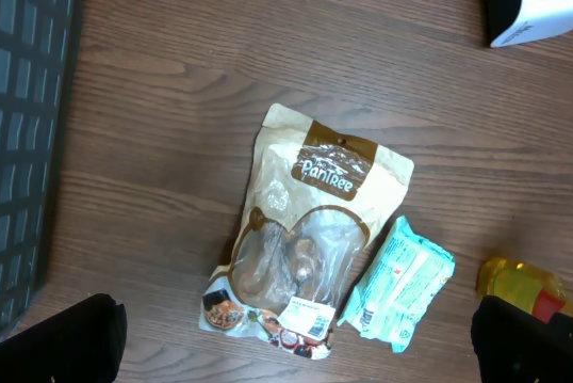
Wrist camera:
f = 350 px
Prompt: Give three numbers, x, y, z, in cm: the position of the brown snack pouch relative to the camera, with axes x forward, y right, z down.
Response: 33.7, 4.1, -1.3

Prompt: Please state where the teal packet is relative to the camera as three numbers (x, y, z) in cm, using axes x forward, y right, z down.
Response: 33.8, 11.9, 7.6

